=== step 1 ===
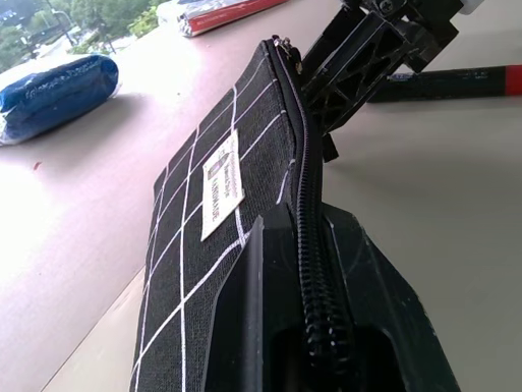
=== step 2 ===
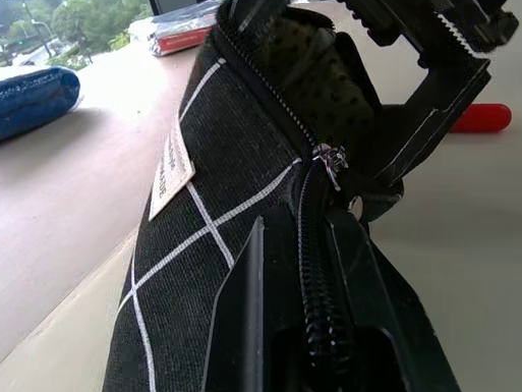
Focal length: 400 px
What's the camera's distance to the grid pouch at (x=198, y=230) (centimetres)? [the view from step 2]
Approx. 12.6 cm.
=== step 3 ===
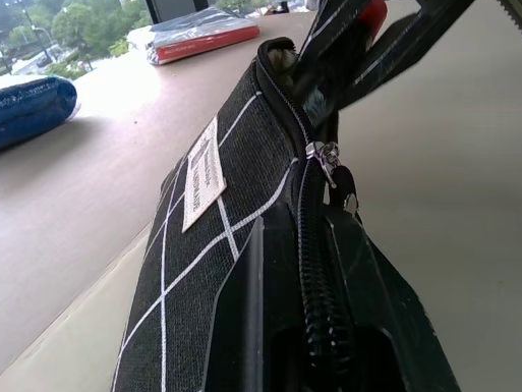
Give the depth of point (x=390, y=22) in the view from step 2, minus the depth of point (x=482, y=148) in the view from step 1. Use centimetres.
-8.8 cm.
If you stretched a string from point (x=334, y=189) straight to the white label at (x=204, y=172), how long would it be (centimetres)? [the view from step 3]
Approx. 8.0 cm.
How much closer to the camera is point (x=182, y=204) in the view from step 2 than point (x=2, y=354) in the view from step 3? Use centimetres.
6.7 cm.
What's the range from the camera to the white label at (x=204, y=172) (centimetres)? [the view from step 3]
Approx. 16.6 cm.
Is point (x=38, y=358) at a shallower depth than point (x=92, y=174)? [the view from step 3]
Yes.
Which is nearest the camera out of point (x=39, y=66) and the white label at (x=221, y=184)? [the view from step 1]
The white label at (x=221, y=184).
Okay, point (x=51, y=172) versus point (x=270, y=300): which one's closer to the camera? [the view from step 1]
Point (x=270, y=300).
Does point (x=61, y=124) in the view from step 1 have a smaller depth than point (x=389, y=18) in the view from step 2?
No.
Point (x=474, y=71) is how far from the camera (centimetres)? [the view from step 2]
Approx. 12.4 cm.
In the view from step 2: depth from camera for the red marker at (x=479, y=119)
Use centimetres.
Approx. 24.0 cm.
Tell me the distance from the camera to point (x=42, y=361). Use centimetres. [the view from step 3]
Approx. 19.3 cm.
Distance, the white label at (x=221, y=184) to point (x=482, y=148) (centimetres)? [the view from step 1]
Approx. 15.4 cm.
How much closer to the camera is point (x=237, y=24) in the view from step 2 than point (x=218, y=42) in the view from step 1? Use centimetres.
41.8 cm.
